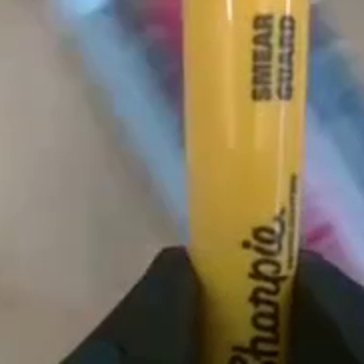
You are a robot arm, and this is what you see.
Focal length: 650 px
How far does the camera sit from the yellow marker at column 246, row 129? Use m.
0.091 m.
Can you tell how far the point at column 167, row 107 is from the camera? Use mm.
159 mm.
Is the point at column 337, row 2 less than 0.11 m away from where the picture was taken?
No.
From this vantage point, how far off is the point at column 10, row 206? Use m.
0.165 m.
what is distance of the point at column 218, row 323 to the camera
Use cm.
9.6 cm.
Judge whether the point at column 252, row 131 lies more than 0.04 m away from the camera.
Yes.
